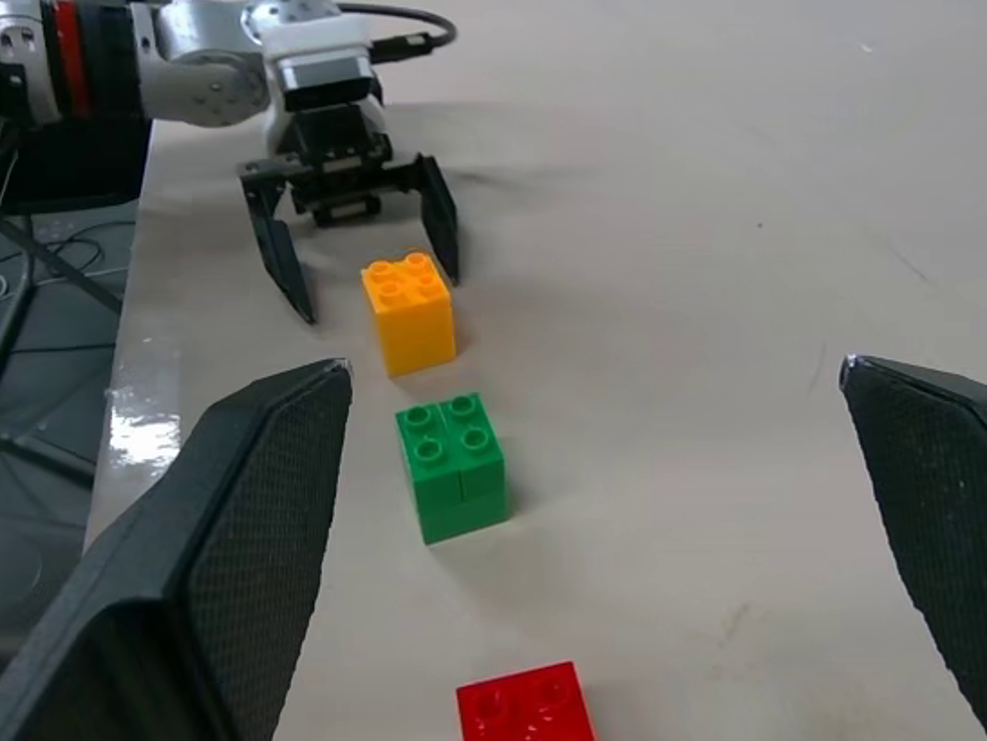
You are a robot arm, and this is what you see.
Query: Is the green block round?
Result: No, it's boxy.
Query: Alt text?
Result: A gripper's view of toy bricks on a table, with another robot arm nearby.
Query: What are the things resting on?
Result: A pale, smooth tabletop.
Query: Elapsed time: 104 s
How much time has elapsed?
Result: 104 seconds
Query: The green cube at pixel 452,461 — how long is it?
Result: 4.6 centimeters
